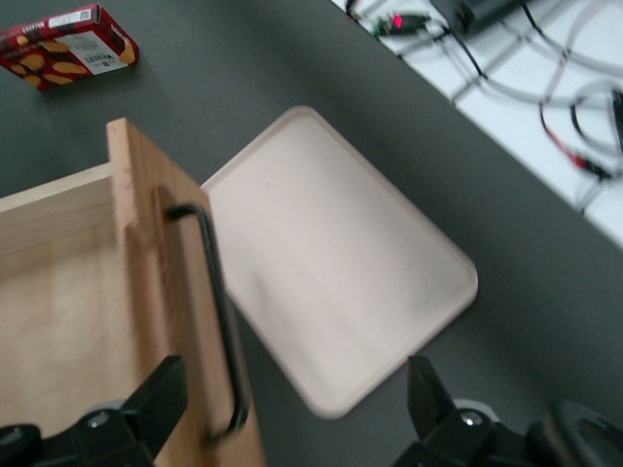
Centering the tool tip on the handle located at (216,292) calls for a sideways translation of 0.061 m to the left.
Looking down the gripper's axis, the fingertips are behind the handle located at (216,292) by 0.110 m.
